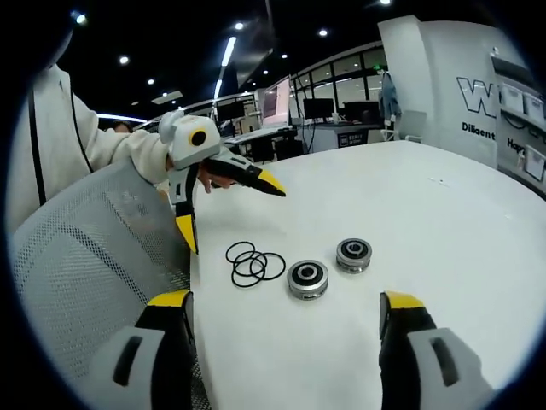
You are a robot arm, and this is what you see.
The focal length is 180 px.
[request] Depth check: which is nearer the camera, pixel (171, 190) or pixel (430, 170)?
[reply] Pixel (171, 190)
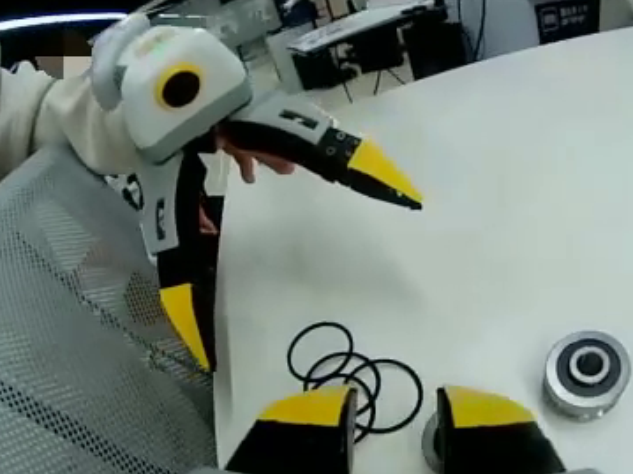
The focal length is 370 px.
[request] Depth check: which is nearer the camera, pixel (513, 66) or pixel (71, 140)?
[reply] Pixel (71, 140)
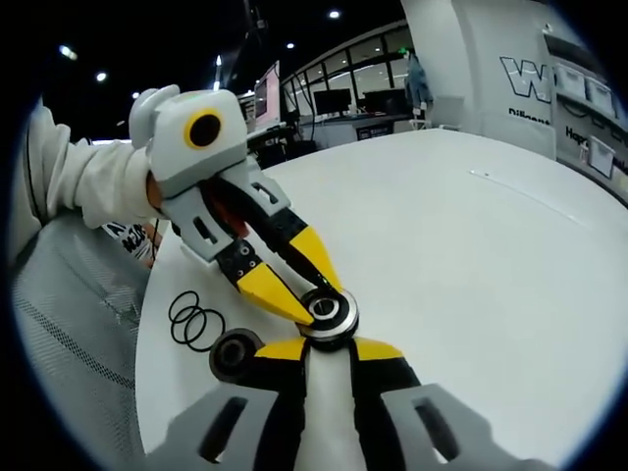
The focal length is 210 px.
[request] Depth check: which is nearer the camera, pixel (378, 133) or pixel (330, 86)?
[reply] Pixel (378, 133)
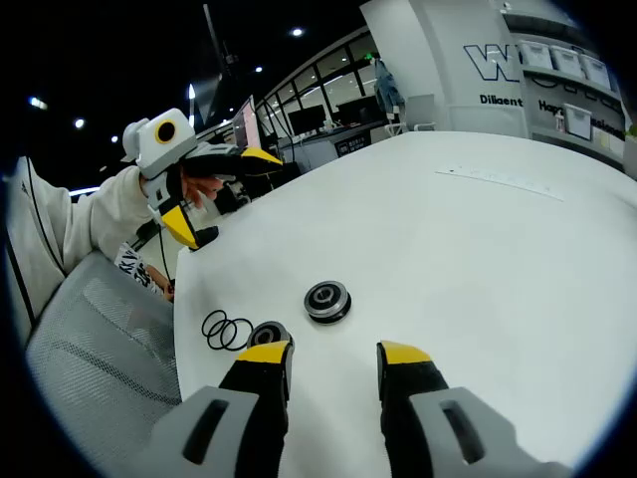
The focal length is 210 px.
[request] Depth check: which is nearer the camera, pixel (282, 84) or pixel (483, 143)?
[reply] Pixel (483, 143)
